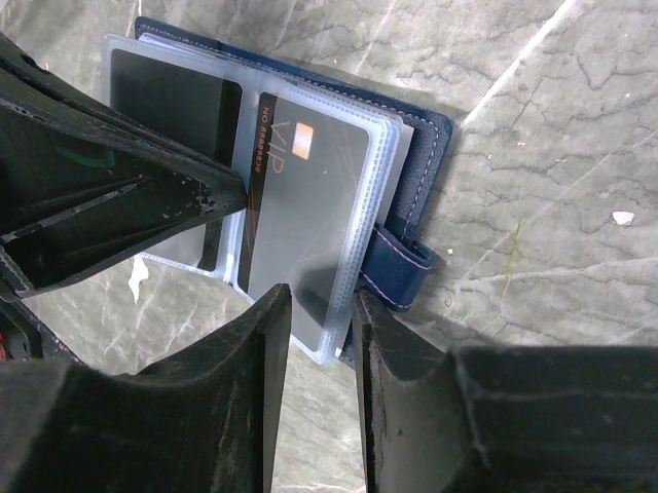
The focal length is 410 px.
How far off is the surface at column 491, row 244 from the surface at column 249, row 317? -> Just about 3.0 inches.
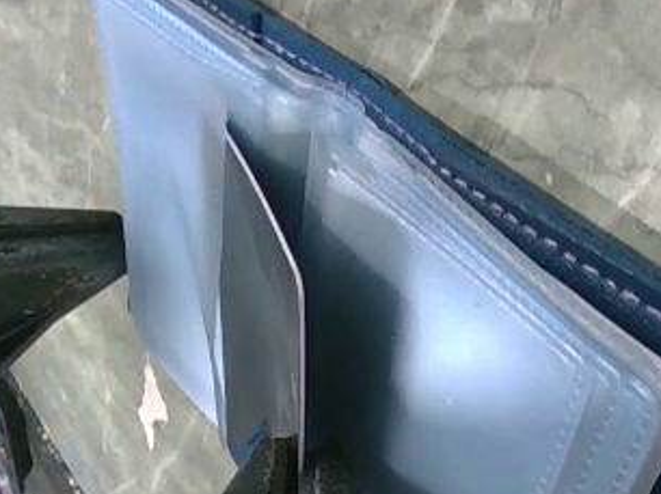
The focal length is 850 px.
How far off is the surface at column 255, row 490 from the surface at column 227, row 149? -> Just about 2.3 inches.
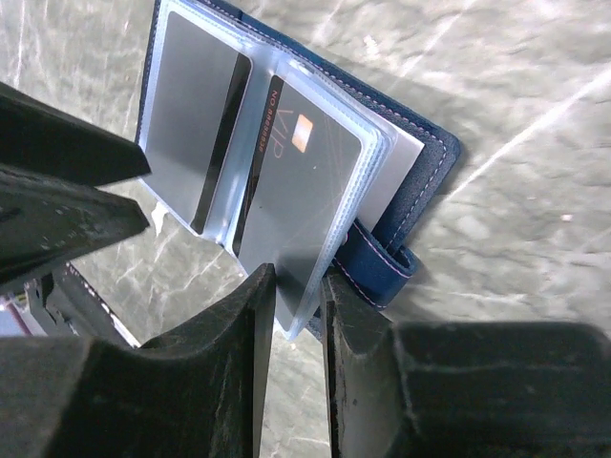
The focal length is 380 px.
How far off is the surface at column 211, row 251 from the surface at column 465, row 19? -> Just about 6.1 inches.
